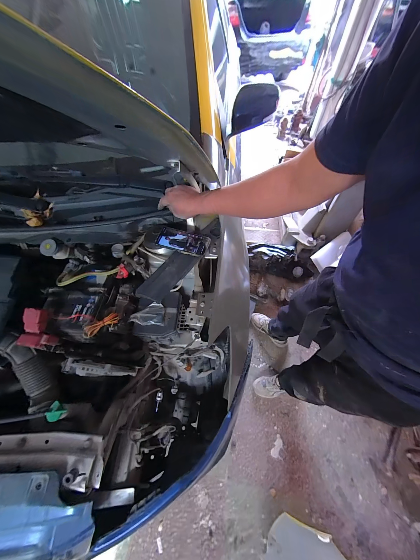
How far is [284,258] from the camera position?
4.607 feet

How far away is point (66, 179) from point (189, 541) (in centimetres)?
153.7

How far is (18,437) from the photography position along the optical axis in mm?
494

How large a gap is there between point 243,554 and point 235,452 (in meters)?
0.34

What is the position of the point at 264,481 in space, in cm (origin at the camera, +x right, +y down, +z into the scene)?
(26.3, 97.8, 95.3)

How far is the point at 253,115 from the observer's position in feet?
2.55

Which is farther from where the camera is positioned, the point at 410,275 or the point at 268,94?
the point at 268,94

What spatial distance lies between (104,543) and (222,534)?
67.7 cm

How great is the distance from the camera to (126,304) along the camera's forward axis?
64.8 centimetres

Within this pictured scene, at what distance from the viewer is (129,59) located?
4.758 ft

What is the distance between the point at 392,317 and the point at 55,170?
2.968ft

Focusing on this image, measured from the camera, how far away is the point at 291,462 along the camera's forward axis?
3.236ft

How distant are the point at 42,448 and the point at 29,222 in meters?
0.60

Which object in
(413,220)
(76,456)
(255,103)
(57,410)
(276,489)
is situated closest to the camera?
(413,220)

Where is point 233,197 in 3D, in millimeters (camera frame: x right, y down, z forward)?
(56, -193, 459)

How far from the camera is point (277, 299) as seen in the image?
4.660 feet

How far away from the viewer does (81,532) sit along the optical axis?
429mm

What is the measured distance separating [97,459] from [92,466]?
15mm

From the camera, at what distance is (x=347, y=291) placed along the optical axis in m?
0.33

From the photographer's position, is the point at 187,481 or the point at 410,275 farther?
the point at 187,481

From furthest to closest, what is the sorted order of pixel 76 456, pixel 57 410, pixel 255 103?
pixel 255 103
pixel 57 410
pixel 76 456

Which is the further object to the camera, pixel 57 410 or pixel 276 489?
pixel 276 489

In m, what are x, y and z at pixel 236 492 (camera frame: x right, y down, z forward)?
(0.129, 1.020, 0.944)
